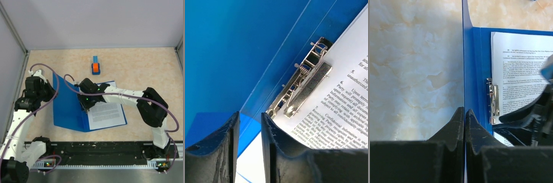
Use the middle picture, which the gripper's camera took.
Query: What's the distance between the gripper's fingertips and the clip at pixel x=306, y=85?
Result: about 0.065 m
